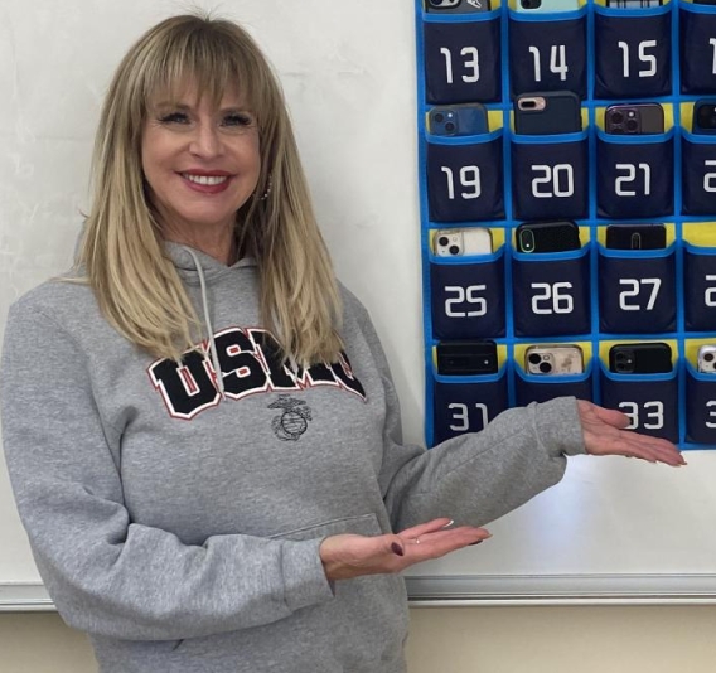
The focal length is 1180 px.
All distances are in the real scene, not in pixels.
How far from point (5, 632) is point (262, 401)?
0.63 meters

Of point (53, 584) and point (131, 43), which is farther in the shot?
point (131, 43)

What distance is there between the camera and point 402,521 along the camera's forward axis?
1359 mm

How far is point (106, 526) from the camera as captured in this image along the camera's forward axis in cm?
114

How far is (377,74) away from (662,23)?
345 mm

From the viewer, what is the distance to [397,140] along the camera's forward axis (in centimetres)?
141

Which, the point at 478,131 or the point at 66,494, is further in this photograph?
the point at 478,131

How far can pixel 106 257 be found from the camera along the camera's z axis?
3.99 feet

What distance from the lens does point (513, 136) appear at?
137 cm

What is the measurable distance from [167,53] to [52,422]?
1.26 feet

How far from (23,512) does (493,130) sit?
0.65 meters

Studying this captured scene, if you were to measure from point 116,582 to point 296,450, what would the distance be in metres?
0.20

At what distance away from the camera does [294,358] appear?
1241mm

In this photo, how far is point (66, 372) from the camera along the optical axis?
1.17 metres

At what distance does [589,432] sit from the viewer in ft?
4.17

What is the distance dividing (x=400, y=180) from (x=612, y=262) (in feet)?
0.90

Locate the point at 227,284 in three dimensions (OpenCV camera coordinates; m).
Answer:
(-0.13, -0.06, 1.27)

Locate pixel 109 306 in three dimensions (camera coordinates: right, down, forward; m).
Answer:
(-0.24, -0.03, 1.20)

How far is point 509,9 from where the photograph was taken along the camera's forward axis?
134cm

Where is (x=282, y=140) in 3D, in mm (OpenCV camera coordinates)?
(-81, -215, 1293)
